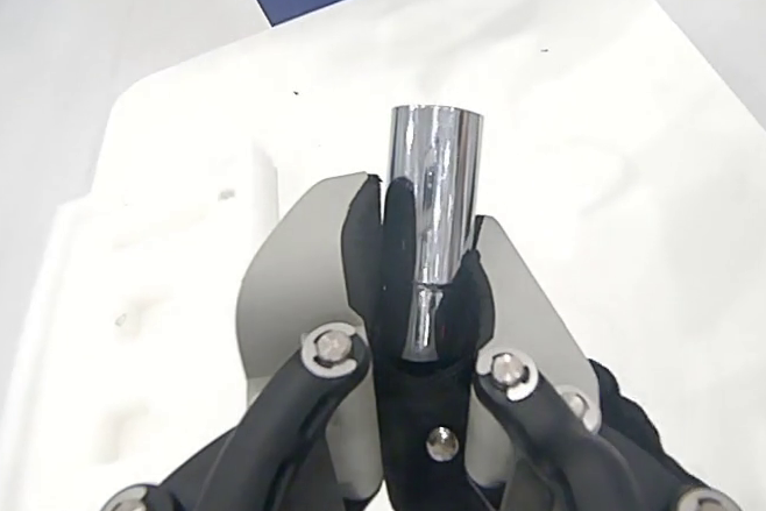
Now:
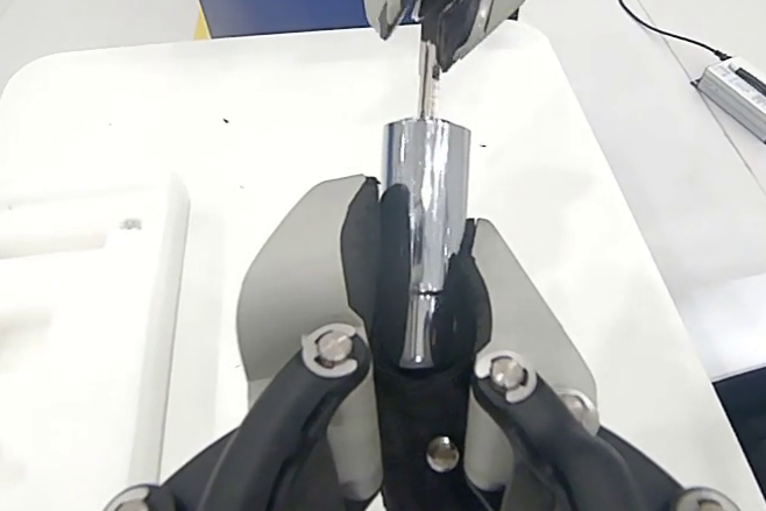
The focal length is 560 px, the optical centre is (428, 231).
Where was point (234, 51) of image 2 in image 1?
[292, 33]
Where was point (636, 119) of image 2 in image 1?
[730, 17]
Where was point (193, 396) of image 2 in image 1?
hidden
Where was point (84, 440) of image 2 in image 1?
[214, 380]
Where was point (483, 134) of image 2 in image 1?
[544, 39]
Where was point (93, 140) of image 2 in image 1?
[187, 139]
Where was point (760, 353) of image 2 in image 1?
out of view
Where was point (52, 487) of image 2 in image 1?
[193, 423]
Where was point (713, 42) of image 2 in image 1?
out of view
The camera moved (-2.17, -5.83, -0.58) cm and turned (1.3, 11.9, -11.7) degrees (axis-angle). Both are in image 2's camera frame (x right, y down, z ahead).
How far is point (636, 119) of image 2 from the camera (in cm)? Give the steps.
Match in image 1: (730, 17)
Lens distortion: too large to triangulate
Depth ≈ 146.8 cm
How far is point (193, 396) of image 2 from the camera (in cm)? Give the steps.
Match in image 1: hidden, so can't triangulate
Depth ≈ 38.3 cm
